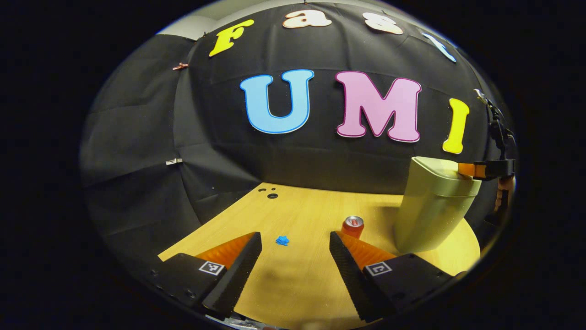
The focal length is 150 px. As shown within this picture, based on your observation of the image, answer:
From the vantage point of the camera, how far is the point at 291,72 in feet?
1.55

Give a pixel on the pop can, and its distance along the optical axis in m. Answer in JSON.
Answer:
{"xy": [353, 225], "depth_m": 0.341}

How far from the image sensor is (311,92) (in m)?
0.50

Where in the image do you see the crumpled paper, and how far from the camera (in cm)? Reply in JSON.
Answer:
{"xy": [282, 239], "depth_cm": 40.2}

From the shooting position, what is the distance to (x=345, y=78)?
430 millimetres

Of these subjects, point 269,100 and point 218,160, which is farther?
point 218,160

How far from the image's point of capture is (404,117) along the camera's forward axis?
419mm

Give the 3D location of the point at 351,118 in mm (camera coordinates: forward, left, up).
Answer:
(503, -221, 223)

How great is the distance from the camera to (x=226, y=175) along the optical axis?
2.583 feet

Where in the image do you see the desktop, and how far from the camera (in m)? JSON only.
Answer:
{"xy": [302, 275], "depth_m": 0.279}

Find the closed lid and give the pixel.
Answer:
(442,167)

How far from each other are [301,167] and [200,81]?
0.83m

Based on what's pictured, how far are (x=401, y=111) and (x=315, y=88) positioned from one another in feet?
1.18

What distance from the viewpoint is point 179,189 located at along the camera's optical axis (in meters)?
0.64

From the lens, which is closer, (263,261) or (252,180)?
(263,261)

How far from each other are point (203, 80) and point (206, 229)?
86.6 centimetres

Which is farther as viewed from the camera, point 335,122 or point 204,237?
point 335,122

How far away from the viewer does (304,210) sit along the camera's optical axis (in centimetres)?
57.9

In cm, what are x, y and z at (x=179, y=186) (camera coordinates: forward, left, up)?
(64.7, 65.2, -11.1)

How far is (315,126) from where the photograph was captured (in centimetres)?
56.6

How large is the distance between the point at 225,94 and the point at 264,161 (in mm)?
454
